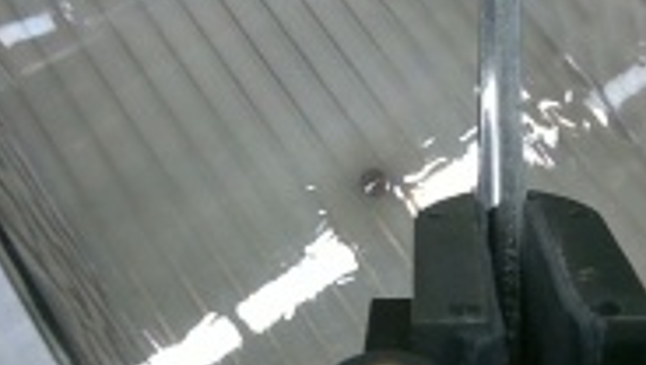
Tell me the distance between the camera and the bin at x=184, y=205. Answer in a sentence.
The z-distance from the camera to the bin at x=184, y=205 is 21.7 cm.
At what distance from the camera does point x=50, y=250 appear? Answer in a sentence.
Seen from the camera, point x=50, y=250 lies at a depth of 20.2 cm.
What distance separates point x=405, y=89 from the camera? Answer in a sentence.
Point x=405, y=89 is at a depth of 22.7 cm.
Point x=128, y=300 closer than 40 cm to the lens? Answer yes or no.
yes
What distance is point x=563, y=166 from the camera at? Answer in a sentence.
The depth of point x=563, y=166 is 21.7 cm.
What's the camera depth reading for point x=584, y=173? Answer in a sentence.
The image puts point x=584, y=173 at a depth of 21.5 cm.
